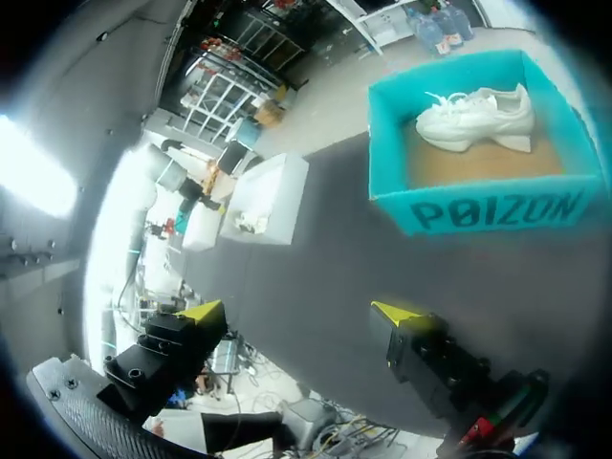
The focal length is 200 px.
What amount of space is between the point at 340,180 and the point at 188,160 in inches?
190.96

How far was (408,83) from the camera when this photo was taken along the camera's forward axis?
0.948ft

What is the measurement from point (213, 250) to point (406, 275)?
1.07 m

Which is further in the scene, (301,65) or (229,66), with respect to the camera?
(301,65)

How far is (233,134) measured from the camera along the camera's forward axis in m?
3.38

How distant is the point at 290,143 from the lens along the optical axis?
2.52m

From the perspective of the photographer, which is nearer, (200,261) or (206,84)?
(200,261)

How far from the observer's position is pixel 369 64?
5.905 feet

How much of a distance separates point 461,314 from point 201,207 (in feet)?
4.43

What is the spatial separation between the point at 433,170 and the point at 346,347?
41.8 centimetres

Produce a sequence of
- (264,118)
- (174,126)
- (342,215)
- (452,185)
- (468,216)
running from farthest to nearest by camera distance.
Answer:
1. (174,126)
2. (264,118)
3. (342,215)
4. (468,216)
5. (452,185)

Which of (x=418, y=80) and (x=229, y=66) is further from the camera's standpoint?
(x=229, y=66)

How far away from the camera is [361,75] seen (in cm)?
185.0

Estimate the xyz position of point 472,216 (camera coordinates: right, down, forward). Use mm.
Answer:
(254, -23, 215)

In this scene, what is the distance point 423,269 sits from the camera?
31.9 cm

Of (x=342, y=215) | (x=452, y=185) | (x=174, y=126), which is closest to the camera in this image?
(x=452, y=185)

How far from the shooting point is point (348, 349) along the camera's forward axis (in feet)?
1.22

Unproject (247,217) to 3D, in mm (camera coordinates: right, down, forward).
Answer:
(-192, -54, 718)

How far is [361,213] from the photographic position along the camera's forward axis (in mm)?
462

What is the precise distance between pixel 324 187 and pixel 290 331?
16.62 inches

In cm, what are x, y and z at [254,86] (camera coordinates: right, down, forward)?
(-74.4, -240.8, 264.7)

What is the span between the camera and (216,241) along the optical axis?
113.8cm

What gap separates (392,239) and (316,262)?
213mm
